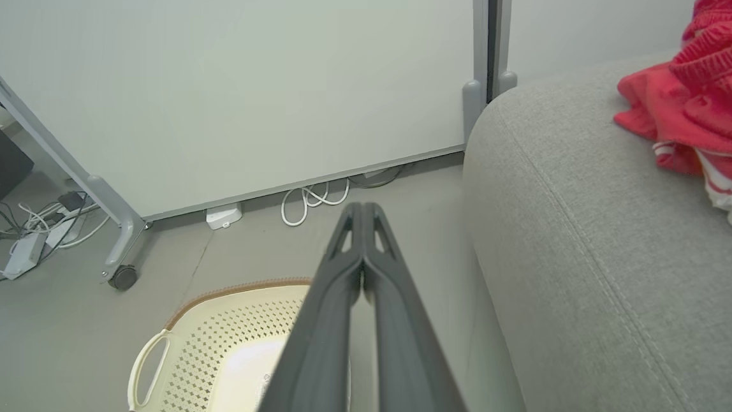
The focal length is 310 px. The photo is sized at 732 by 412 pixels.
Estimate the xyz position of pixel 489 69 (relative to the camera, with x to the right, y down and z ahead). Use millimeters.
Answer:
(267, -296, 658)

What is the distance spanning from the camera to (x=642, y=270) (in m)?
0.20

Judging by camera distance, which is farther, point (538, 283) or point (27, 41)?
point (27, 41)

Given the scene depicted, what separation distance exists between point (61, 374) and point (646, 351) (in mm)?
996

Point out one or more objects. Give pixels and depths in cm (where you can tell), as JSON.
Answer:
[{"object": "basket", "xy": [214, 344], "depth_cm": 55.7}, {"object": "clothing", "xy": [711, 115]}]

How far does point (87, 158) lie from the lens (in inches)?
28.46

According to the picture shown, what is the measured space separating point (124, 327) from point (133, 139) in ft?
1.42

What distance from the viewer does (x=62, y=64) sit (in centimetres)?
57.3

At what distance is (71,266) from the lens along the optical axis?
90.9 centimetres

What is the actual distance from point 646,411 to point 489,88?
0.66 meters

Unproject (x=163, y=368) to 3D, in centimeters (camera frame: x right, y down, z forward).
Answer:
(-30.1, 24.2, 45.7)

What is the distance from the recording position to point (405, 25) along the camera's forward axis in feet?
1.90

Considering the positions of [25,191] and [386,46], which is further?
[25,191]

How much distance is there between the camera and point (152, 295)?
754mm

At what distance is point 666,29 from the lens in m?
0.60

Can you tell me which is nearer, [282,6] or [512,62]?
[282,6]

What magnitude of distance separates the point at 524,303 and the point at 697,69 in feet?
0.73

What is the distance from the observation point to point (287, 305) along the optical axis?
532mm
